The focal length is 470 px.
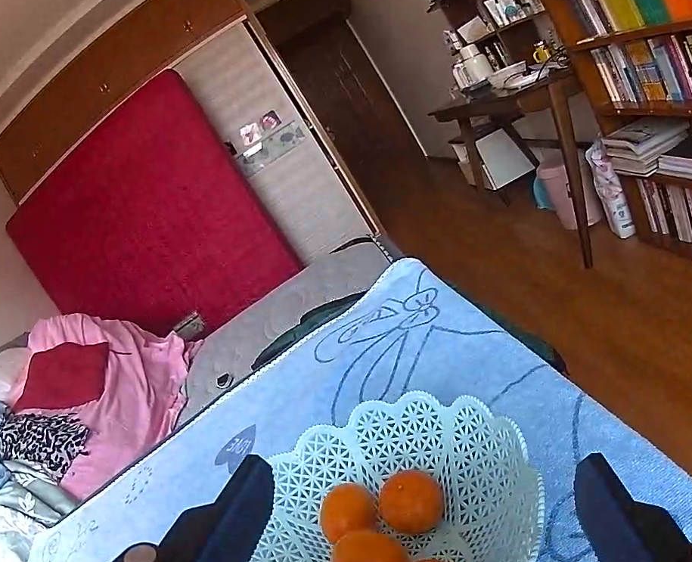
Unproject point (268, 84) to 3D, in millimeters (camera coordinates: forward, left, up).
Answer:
(3253, 613, 1475)

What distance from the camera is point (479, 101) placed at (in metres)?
1.86

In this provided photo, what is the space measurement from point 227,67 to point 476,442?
3476 mm

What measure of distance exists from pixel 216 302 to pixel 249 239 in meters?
0.49

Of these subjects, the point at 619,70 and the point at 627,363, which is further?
the point at 619,70

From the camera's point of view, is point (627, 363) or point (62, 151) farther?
point (62, 151)

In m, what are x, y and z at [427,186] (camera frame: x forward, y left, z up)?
(4.274, -0.745, 0.897)

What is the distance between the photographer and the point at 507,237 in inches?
93.41

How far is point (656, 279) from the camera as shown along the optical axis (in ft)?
4.54

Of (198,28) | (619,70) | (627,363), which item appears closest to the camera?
(627,363)

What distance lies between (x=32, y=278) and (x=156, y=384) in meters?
2.07

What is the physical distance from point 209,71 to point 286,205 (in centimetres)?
119.9

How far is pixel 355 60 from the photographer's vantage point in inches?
205.61

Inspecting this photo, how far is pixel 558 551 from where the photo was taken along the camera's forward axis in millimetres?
186

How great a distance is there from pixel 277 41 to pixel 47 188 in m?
2.90

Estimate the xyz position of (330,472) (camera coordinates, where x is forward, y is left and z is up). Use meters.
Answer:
(0.304, 0.013, -0.132)

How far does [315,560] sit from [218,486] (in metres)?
0.20

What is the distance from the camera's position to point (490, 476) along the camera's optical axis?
0.752 ft

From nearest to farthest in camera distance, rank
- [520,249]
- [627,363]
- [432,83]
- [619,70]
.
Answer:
[627,363]
[619,70]
[520,249]
[432,83]

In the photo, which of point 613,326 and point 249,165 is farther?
point 249,165

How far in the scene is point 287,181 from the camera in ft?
11.14

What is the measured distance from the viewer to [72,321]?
6.938 ft

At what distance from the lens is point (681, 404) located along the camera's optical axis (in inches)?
36.33
